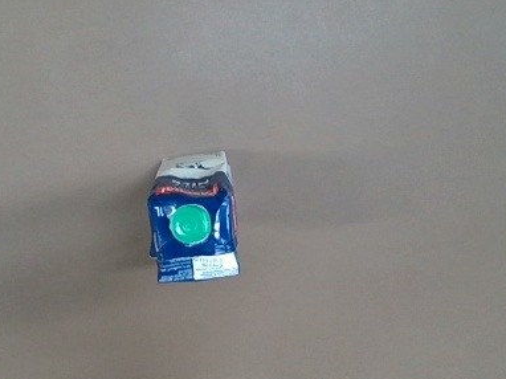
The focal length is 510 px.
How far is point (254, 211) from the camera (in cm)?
61.8
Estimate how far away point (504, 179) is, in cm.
61.0
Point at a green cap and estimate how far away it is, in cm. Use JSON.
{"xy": [191, 227], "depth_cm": 41.4}
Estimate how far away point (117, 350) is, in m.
0.657
